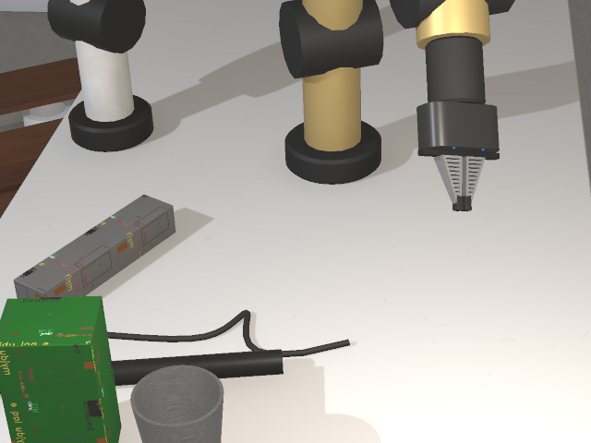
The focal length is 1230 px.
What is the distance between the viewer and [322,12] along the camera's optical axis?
1428mm

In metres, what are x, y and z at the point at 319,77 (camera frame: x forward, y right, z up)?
(1.486, 0.029, 0.175)

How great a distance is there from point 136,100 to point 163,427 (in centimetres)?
75.0

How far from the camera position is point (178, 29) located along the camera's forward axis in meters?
1.962

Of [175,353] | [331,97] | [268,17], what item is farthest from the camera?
[268,17]

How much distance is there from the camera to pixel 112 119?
64.03 inches

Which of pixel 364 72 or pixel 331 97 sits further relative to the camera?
pixel 364 72

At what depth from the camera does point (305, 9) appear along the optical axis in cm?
144.6

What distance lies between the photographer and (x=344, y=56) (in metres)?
1.461

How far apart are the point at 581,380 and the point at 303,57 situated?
50.2 centimetres

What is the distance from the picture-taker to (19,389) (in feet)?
3.471

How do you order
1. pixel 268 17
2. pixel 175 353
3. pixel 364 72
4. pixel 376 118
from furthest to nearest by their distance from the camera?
pixel 268 17
pixel 364 72
pixel 376 118
pixel 175 353

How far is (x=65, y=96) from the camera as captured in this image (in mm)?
2568

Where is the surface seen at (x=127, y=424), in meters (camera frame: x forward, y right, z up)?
(1.177, -0.161, -0.194)

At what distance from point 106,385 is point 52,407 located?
0.055m

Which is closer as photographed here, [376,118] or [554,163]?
[554,163]

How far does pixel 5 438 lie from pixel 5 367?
0.148m

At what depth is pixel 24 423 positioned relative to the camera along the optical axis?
1079mm

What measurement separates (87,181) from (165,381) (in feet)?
1.781

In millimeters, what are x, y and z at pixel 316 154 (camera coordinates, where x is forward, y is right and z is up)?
(1533, 26, 84)

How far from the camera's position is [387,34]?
75.35 inches

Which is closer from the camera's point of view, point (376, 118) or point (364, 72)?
point (376, 118)

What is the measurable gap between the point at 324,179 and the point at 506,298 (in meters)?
0.313
